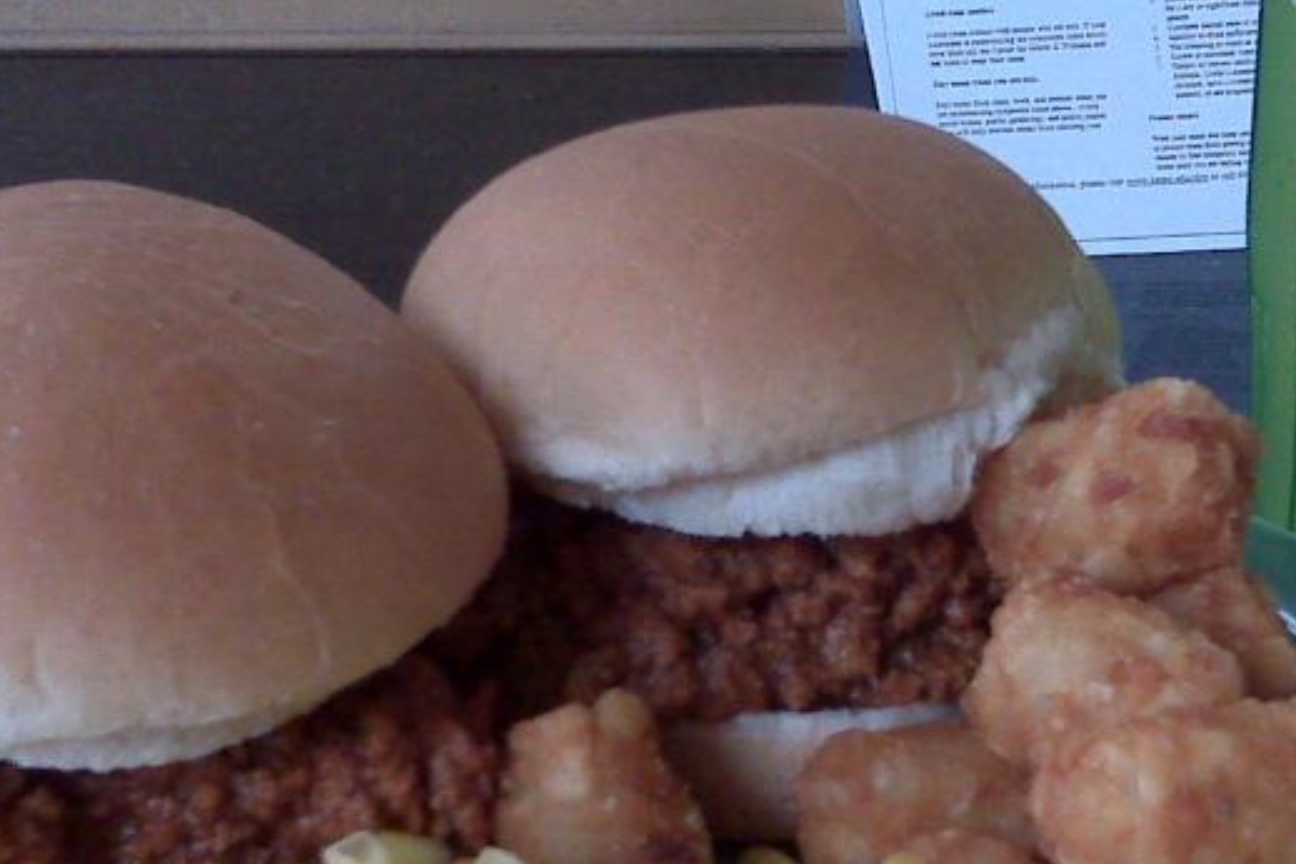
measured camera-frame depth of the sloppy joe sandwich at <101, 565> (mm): 337
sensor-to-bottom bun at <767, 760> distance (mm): 404
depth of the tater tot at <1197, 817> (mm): 344
